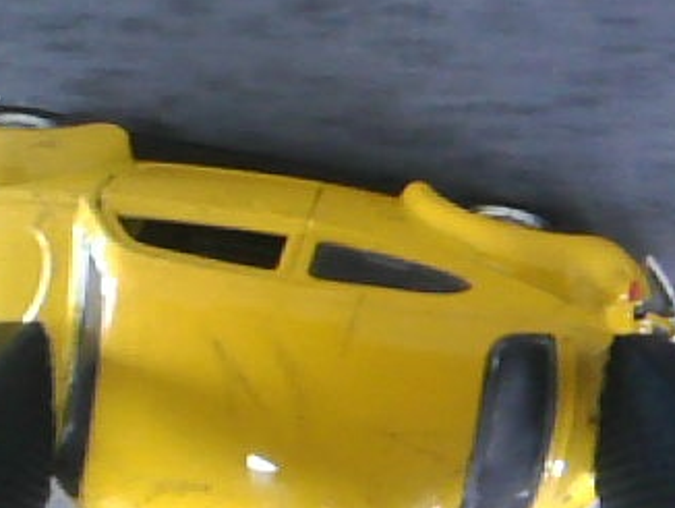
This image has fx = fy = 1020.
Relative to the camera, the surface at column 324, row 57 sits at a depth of 14.2 cm.
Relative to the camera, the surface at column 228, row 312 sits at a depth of 11.2 cm.
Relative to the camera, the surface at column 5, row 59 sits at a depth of 14.8 cm.
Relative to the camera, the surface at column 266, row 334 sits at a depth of 11.2 cm.
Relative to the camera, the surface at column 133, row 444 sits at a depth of 11.4 cm.
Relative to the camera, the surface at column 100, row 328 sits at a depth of 11.3 cm.
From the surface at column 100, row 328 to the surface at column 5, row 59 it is 5.6 cm.
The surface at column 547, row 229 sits 12.9 cm from the camera.
